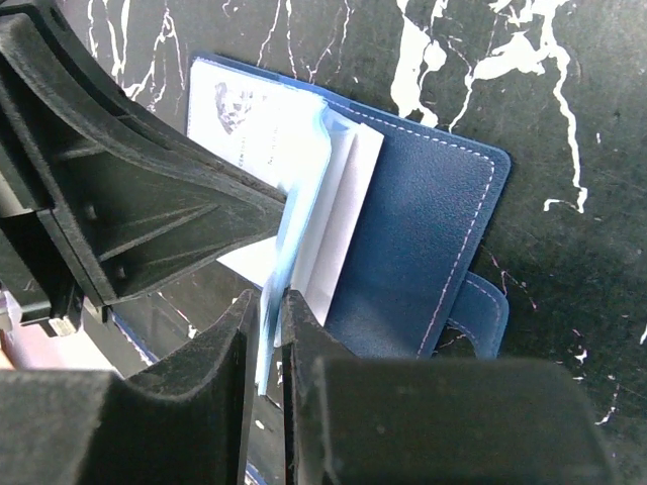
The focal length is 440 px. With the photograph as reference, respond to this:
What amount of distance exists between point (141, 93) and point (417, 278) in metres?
0.203

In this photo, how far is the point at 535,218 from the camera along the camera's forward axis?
0.135 meters

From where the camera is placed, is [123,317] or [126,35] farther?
[123,317]

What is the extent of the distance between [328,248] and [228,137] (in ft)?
0.229

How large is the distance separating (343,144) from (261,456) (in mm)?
201

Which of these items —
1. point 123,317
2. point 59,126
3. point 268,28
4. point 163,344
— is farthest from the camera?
point 123,317

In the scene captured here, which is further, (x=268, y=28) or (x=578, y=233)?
(x=268, y=28)

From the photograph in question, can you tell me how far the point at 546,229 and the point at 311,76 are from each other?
0.103 meters

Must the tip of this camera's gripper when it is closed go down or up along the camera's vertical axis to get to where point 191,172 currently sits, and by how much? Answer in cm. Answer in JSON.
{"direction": "up", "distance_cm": 4.4}

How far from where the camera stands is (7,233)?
0.411 feet

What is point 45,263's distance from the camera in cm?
14.2

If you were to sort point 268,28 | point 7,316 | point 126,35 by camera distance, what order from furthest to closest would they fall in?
1. point 7,316
2. point 126,35
3. point 268,28

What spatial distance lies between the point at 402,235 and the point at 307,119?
0.059 m

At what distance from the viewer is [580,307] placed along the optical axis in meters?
0.132

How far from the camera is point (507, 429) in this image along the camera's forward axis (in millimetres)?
31

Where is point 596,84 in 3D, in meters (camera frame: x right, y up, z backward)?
(0.070, 0.041, -0.118)

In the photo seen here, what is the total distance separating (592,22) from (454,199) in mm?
58

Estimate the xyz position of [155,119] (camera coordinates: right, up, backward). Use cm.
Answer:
(-6.5, 4.7, -16.4)

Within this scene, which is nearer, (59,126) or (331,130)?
(59,126)

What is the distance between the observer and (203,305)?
0.268m

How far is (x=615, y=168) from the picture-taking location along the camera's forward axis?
12.0 centimetres

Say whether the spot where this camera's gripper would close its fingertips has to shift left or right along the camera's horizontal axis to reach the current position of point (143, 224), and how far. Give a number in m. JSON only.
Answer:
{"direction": "left", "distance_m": 0.049}

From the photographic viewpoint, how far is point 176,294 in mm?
286

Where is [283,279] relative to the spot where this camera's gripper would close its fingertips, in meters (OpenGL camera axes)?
(0.003, 0.005, -0.024)

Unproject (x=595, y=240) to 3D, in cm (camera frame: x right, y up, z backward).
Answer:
(7.5, 0.0, -12.6)

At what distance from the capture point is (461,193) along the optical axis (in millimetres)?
144

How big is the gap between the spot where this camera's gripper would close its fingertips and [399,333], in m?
0.057
